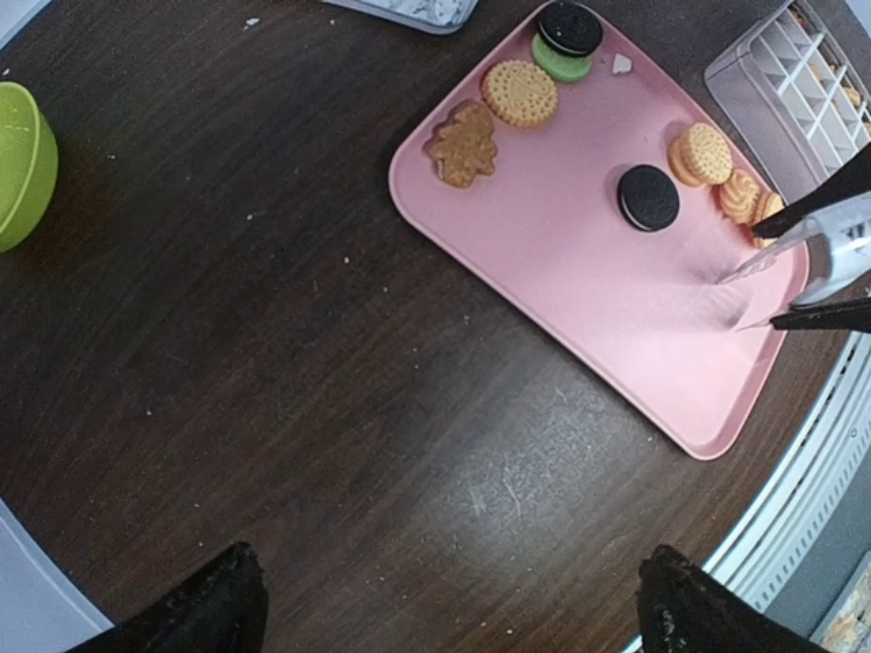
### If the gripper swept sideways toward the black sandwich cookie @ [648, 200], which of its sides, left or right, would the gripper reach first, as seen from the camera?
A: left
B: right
A

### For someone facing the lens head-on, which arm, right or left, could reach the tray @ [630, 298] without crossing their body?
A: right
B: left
B

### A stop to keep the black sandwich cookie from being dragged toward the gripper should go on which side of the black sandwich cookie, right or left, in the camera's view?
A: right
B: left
B

